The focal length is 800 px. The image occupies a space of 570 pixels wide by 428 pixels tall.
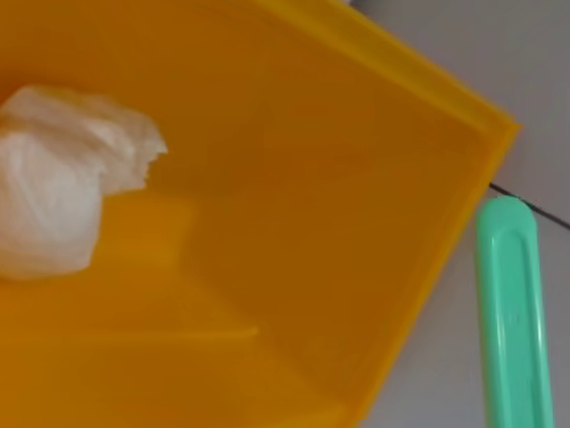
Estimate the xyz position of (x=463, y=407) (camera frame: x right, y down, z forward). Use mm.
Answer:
(77, 83, 338)

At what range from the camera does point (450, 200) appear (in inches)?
11.60

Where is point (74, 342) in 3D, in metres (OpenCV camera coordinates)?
(-0.070, 0.043, 0.271)

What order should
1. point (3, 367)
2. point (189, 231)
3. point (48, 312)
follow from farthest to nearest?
point (189, 231)
point (48, 312)
point (3, 367)

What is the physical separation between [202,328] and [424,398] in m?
0.104

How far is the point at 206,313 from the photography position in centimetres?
33.5

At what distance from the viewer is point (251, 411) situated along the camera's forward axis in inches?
10.93

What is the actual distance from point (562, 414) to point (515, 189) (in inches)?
3.68

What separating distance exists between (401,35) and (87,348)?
0.668ft

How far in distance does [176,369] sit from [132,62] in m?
0.112

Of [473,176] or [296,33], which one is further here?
[473,176]

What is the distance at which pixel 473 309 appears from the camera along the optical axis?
339 mm

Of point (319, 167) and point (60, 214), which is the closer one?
point (60, 214)

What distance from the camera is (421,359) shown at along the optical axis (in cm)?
35.1

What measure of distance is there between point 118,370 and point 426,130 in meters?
0.136

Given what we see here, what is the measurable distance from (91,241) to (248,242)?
9.6cm

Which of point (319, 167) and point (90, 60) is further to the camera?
point (319, 167)

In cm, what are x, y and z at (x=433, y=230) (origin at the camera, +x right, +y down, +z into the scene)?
(5.6, 0.6, 29.8)

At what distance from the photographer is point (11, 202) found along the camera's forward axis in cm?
24.5

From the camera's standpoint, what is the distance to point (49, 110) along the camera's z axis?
0.254m

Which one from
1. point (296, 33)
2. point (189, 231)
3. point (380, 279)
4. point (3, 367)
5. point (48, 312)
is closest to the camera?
point (296, 33)

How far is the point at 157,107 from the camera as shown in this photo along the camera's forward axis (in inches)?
12.46

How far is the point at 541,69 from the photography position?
33.1 centimetres
